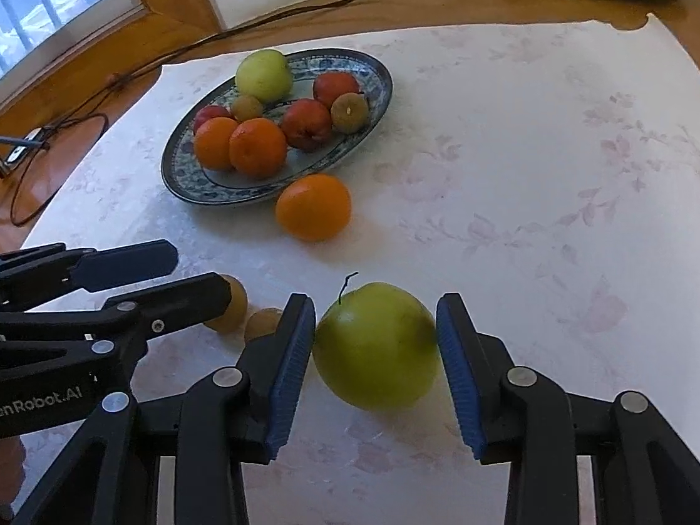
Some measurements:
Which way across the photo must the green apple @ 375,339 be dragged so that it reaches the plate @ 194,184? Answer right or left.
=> Left
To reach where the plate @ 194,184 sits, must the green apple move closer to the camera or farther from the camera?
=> Farther
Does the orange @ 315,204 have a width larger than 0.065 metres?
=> No
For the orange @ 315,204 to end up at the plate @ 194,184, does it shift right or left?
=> Left
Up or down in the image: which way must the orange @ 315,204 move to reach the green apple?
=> Down
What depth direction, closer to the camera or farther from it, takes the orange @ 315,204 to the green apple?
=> Closer
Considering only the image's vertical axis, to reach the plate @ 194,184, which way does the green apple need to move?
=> Up
